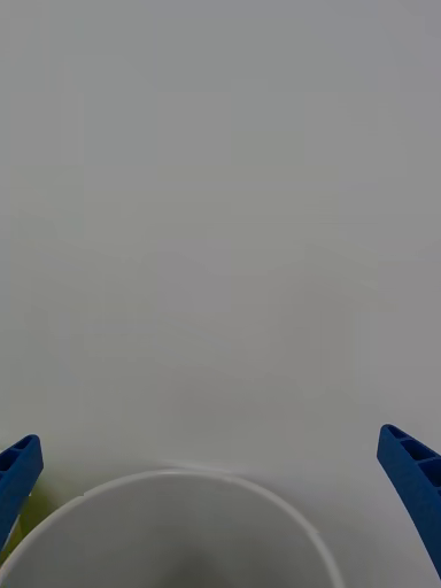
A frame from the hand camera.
Depth reading at the gray bin at pixel 281,566?
A. 137.3 centimetres
B. 65.0 centimetres
C. 30.8 centimetres
C. 30.8 centimetres
How distant is the gray bin at pixel 281,566 from the surface at 333,291?
A. 4.8 centimetres
B. 12.3 centimetres
C. 19.8 centimetres
D. 7.7 centimetres
C. 19.8 centimetres
the surface at 157,540 further from lens than the surface at 356,113
A. No
B. Yes
B. Yes
In three-dimensional space, how far apart are the surface at 255,543 and the surface at 291,404?
A. 7.2 centimetres
B. 11.5 centimetres
C. 4.5 centimetres
B. 11.5 centimetres
What distance separates the surface at 291,404 from the camera?
A. 31.0 centimetres
B. 136.4 centimetres
C. 65.0 centimetres
A. 31.0 centimetres
farther from camera: the surface at 82,386 or the surface at 40,51?
A. the surface at 82,386
B. the surface at 40,51
A. the surface at 82,386
Can you tell how far the surface at 333,291 is from the camera?
A. 27.6 centimetres
B. 18.6 centimetres
A. 27.6 centimetres
Work out how far the surface at 255,543 is from the camera's viewpoint.
A. 19.2 centimetres
B. 96.2 centimetres
C. 56.2 centimetres
D. 32.9 centimetres
D. 32.9 centimetres
